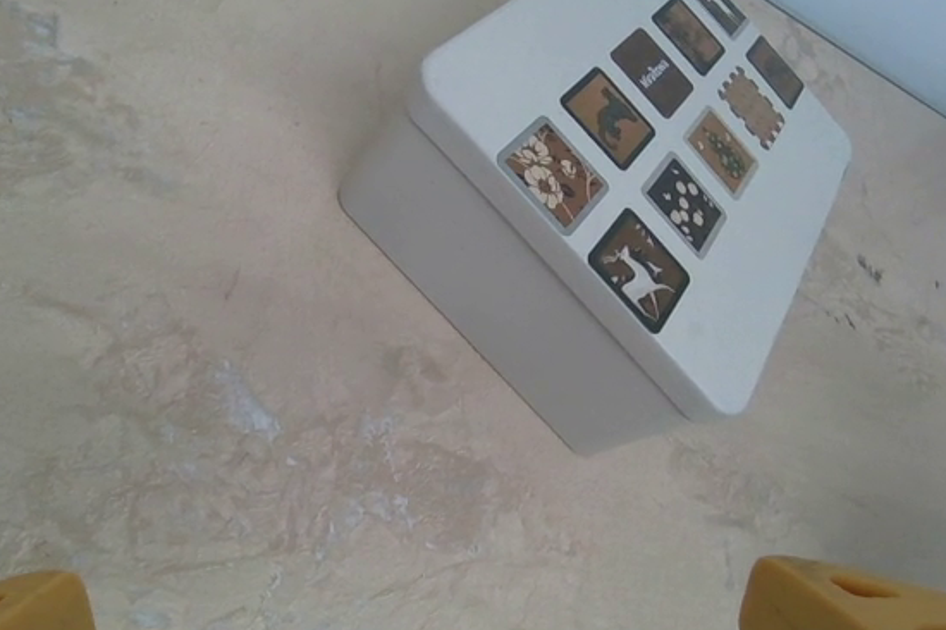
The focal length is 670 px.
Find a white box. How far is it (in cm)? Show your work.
Position in the image: (620, 262)
Opposite edges: (468, 31), (769, 348)
Apparent span = sqrt((769 - 468)**2 + (348 - 31)**2) = 437 px
Actual span ~ 17.5 cm
Depth = focal length * actual span / apparent span = 670 * 17.5 / 437 = 26.8 cm
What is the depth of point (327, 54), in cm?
33.3
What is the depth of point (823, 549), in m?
0.375
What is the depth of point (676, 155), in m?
0.290
